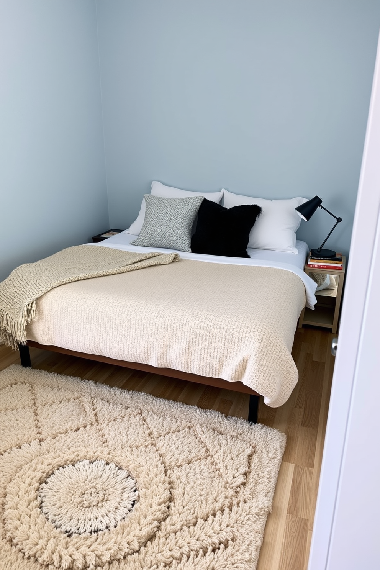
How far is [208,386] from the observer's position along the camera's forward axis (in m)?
2.38

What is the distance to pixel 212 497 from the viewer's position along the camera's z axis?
1.63 metres

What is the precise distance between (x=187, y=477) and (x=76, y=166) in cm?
265

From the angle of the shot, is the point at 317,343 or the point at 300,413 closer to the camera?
the point at 300,413

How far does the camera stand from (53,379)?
241 cm

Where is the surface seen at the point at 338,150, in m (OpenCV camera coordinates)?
(1.11, -1.01, 3.14)

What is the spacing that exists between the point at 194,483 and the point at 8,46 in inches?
109

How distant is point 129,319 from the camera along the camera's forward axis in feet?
6.70

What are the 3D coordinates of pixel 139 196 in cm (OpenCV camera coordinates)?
(-46, -81, 381)

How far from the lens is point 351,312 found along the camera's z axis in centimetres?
77

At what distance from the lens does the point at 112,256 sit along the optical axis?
280 centimetres

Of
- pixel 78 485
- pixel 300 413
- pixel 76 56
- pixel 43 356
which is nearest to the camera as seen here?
pixel 78 485

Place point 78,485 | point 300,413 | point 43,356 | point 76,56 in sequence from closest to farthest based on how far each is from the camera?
point 78,485
point 300,413
point 43,356
point 76,56

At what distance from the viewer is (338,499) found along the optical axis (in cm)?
85

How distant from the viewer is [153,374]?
2.49 meters

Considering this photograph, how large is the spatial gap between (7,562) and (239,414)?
3.84ft

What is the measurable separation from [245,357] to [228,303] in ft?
1.05

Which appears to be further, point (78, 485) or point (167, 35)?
point (167, 35)

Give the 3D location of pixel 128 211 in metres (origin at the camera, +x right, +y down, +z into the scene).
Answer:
(-0.57, -0.69, 3.91)

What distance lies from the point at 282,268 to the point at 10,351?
187 centimetres

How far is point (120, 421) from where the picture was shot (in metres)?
2.05

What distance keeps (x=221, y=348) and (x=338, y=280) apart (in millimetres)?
1435

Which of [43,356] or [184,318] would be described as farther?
[43,356]
